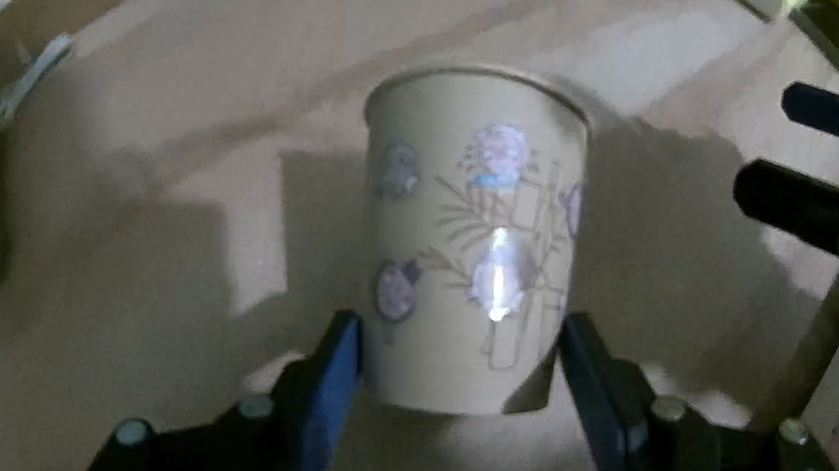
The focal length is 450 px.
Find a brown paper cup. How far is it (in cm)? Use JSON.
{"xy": [475, 154], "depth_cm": 10.2}
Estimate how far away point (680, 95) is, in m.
0.24
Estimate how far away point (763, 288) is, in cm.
18.1
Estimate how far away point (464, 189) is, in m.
0.10
